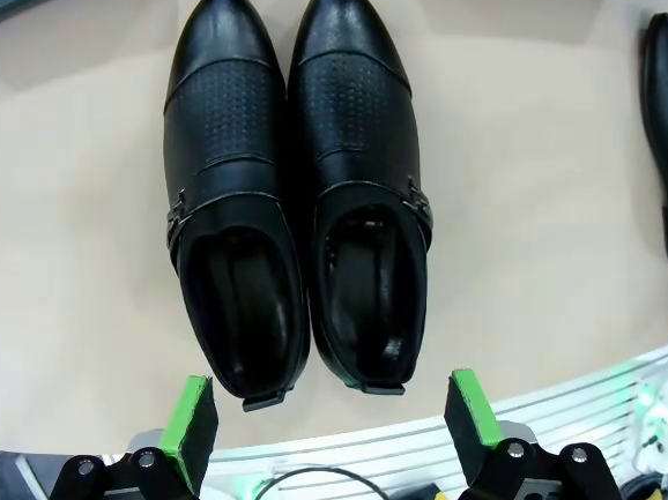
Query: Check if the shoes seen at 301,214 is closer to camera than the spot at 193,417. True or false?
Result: False
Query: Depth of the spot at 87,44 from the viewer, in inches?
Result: 10.4
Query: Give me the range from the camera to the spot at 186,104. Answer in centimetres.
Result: 23.8
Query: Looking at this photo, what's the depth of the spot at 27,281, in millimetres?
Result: 291
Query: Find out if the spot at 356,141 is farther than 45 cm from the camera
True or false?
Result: False
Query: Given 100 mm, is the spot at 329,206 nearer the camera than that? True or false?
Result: False
